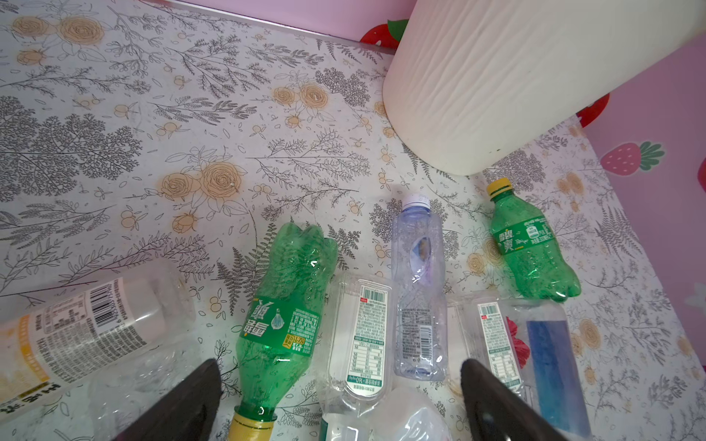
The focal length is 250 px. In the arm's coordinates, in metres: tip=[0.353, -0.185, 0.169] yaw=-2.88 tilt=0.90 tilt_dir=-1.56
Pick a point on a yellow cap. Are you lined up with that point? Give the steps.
Yellow cap: at (256, 427)
Where the gripper would land if lowered straight down: (300, 359)
Offset right in the image ≈ -0.026 m
Offset up in the image ≈ -0.041 m
Image right, in the arm's axes = (cos(yaw), sin(yaw)) = (cos(-2.88), sin(-2.88)) = (-0.966, -0.259)
Image up, in the arm's axes = (-sin(yaw), cos(yaw)) = (0.259, -0.966)
Move = offset right × image right + offset up × image up = -0.026 × (-0.966, -0.259) + (-0.041) × (0.259, -0.966) = (0.014, 0.046) m
New position = tip + move = (0.353, -0.185) + (0.014, 0.046) = (0.367, -0.139) m
Distance to move = √(0.014² + 0.046²) = 0.048 m
Lined up (within 0.02 m)? 0.048 ≥ 0.02, so no
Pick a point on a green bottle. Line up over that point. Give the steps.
Green bottle: at (280, 328)
Where the gripper would land if lowered straight down: (300, 359)
Offset right in the image ≈ -0.016 m
Offset up in the image ≈ 0.020 m
Image right, in the arm's axes = (cos(yaw), sin(yaw)) = (cos(-2.88), sin(-2.88)) = (-0.966, -0.259)
Image up, in the arm's axes = (-sin(yaw), cos(yaw)) = (0.259, -0.966)
Move = offset right × image right + offset up × image up = -0.016 × (-0.966, -0.259) + 0.020 × (0.259, -0.966) = (0.021, -0.015) m
New position = tip + move = (0.353, -0.185) + (0.021, -0.015) = (0.374, -0.200) m
Distance to move = √(0.021² + (-0.015)²) = 0.026 m
Already lined up (within 0.02 m)? 0.026 ≥ 0.02, so no
